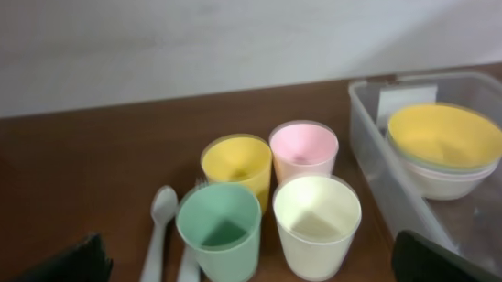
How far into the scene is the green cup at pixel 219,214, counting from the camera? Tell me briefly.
Roughly 31.6 cm from the viewpoint.

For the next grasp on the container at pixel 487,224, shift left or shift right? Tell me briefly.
Right, as far as I can tell.

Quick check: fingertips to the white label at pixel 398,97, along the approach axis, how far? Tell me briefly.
About 32.8 cm along the axis.

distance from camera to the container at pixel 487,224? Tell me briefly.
32.3 cm from the camera.

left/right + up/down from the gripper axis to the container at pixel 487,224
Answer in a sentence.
In the tool frame, pointing the fingers straight at the container at pixel 487,224 calls for a shift of 25.8 cm to the right and 15.1 cm down.

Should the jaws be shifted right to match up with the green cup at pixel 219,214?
No.

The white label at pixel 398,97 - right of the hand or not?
Yes.

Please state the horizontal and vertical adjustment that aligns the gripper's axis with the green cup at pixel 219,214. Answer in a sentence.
The in-plane displacement from the gripper axis to the green cup at pixel 219,214 amounts to 3.6 cm to the left and 13.6 cm down.

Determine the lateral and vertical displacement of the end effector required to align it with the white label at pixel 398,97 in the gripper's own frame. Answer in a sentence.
It's 20.0 cm to the right and 5.3 cm down in the gripper's frame.

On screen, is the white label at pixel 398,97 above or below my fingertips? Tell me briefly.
The white label at pixel 398,97 appears above the fingertips in the shot.

